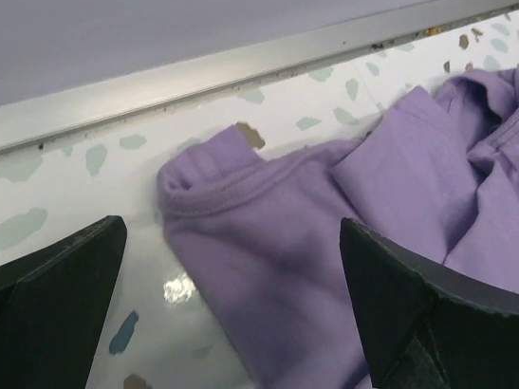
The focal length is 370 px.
fingertip distance (the cloth @ column 449, row 177): 13.0 cm
